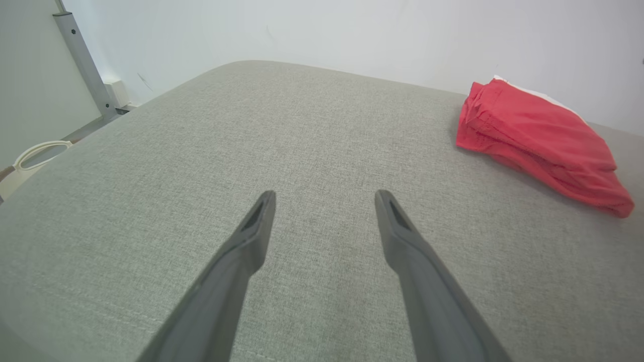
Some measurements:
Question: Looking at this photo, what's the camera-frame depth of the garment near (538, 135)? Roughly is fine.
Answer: 23 centimetres, roughly.

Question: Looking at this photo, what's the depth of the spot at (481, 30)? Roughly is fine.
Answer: 51 centimetres, roughly.

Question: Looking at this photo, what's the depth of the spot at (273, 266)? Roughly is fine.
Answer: 17 centimetres, roughly.

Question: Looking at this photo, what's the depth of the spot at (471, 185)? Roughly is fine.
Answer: 23 centimetres, roughly.

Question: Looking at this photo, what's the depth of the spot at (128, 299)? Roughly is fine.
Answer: 15 centimetres, roughly.

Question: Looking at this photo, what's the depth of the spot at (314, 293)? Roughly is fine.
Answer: 16 centimetres, roughly.

